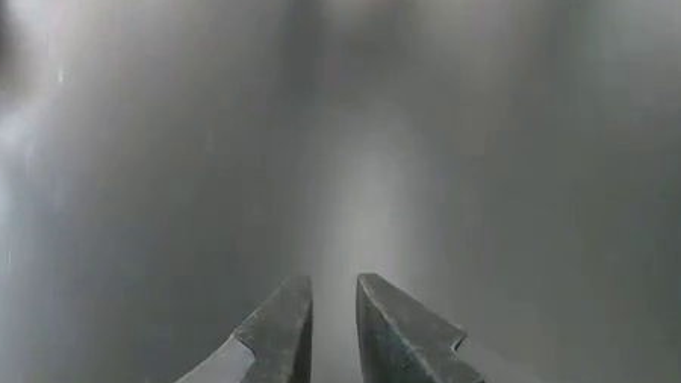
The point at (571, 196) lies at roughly 20.7 centimeters from the camera.
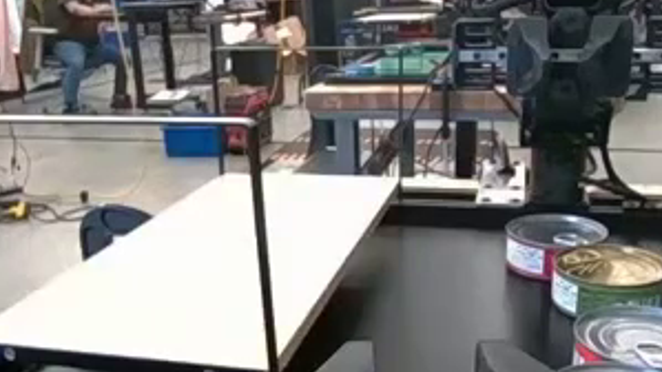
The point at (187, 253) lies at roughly 55.5 centimeters from the camera.
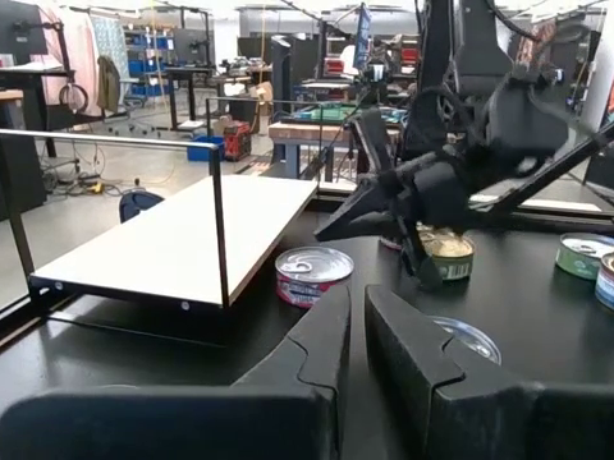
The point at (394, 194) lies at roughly 38.1 centimeters from the camera.
